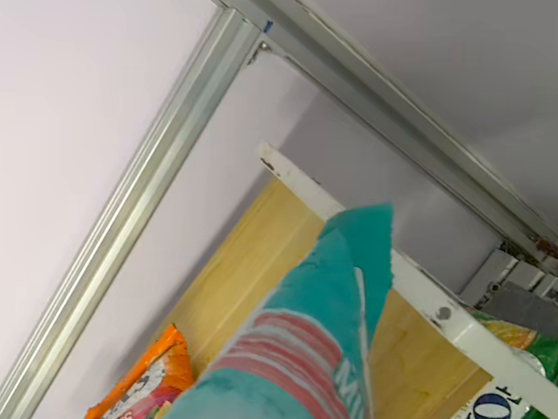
[request] What is the depth value of the point at (497, 268)? I need it in millimetres. A rough figure will do. Don't use digits.
[reply] six hundred seventy-seven millimetres
[request] What is the depth value of the point at (411, 87)? I need it in millimetres. A rough figure will do. Don't use digits.
[reply] five hundred eleven millimetres
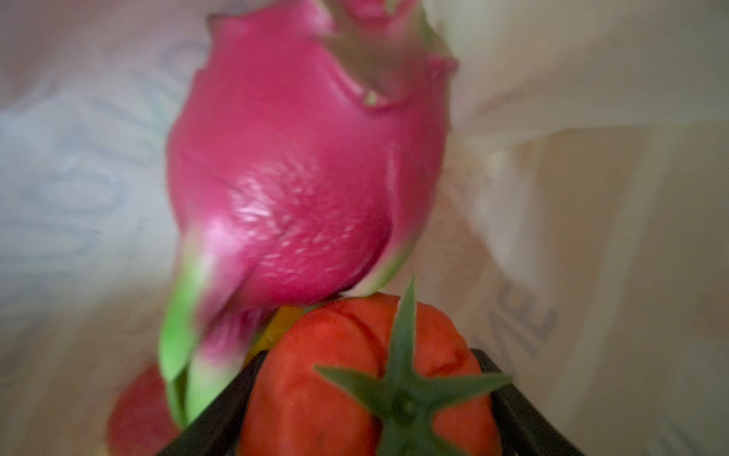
[request] What is the depth value of the pink dragon fruit located at (300, 189)? I need it in millimetres. A rough figure will do. Don't use digits.
[reply] fifty-five millimetres
[request] What is the depth value of the green calyx located at (366, 394)? I need it in millimetres. A rough figure will do. Don't use digits.
[reply] fifty-nine millimetres
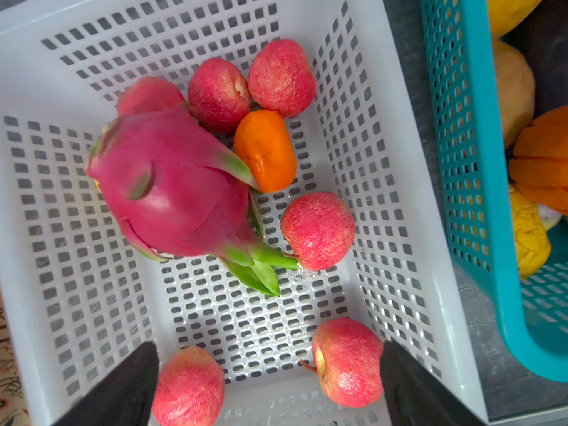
[request] What is the depth value of the point at (367, 179)? I need it in millimetres. A rough figure will do. Don't use digits.
[reply] one hundred ninety-one millimetres
[request] What is the depth value of the point at (284, 344)? I need it in millimetres. A rough figure will do. Don't use digits.
[reply] two hundred fifty-seven millimetres
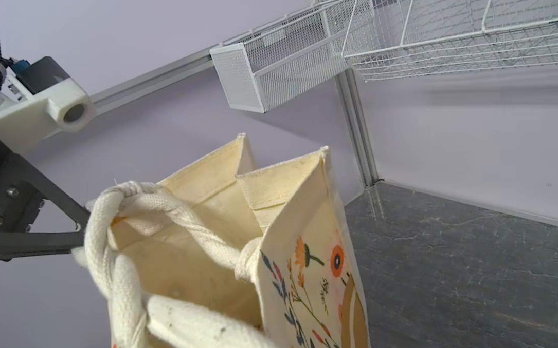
[request] What is the depth value of the point at (1, 219)? I need it in millimetres. A rough figure will do. Don't use digits.
[reply] two hundred forty millimetres
[request] What is the depth value of the point at (462, 117)? I need it in millimetres. A rough figure will do. Don't use digits.
[reply] six hundred fifteen millimetres
